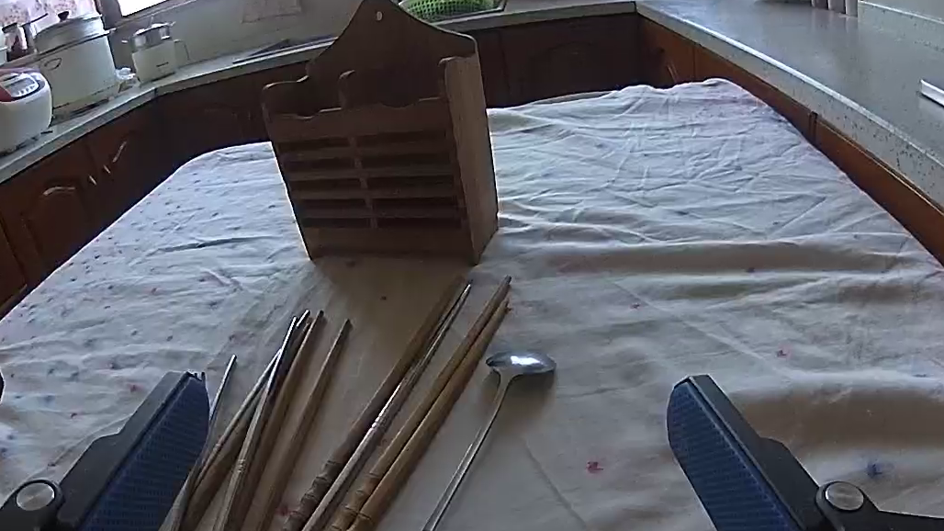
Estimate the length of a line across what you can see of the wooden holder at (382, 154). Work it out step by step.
Physical size ~ 19.3 cm
Edges: (362, 1), (392, 256)
Size in pixels = sqrt((392 - 362)**2 + (256 - 1)**2) = 257 px
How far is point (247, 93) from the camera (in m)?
1.546
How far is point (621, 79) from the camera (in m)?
1.371
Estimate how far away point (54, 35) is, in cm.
142.6
